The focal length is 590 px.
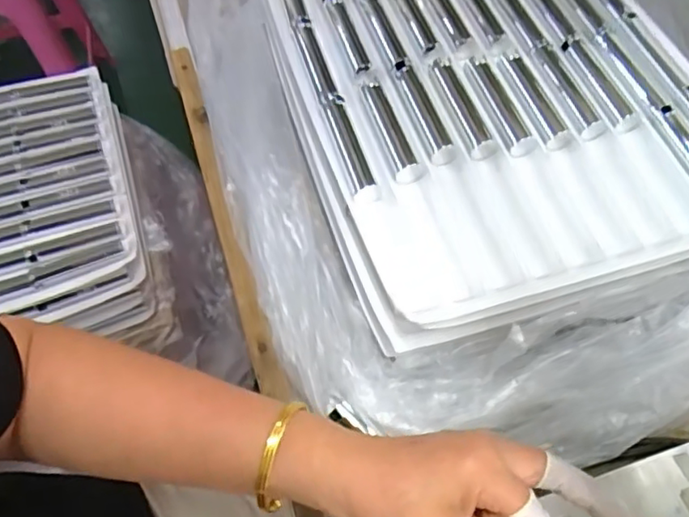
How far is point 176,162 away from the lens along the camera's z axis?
2.876 feet

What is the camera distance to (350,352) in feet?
1.39

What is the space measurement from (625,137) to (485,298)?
195 millimetres

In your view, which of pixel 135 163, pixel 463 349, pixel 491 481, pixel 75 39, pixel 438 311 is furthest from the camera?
pixel 75 39

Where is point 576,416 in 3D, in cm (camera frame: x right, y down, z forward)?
(15.3, 10.4, 38.9)

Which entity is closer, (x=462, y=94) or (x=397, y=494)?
(x=397, y=494)

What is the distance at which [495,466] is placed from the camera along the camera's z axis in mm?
280

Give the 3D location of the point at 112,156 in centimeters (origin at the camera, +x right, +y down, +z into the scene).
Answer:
(-27.1, -12.0, 69.1)

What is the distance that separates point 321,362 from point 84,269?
0.32 metres

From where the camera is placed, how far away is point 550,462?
0.30m

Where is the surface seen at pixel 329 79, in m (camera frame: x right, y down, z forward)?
(-0.012, -0.142, 0.463)

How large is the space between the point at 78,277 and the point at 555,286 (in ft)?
1.52

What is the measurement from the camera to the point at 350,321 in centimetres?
44.5

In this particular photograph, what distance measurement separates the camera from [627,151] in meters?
0.45

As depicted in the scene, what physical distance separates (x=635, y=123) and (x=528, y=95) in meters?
0.09

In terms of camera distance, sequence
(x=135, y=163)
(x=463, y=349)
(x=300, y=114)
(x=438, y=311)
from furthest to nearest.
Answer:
(x=135, y=163) → (x=300, y=114) → (x=463, y=349) → (x=438, y=311)

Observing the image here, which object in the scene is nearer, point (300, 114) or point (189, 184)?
point (300, 114)

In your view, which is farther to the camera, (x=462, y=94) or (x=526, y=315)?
(x=462, y=94)

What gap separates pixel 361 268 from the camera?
412mm

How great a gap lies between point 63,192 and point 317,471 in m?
0.49

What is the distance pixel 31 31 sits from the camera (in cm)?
110.2

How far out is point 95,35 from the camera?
5.101 ft

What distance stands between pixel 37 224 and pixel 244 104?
0.28 meters
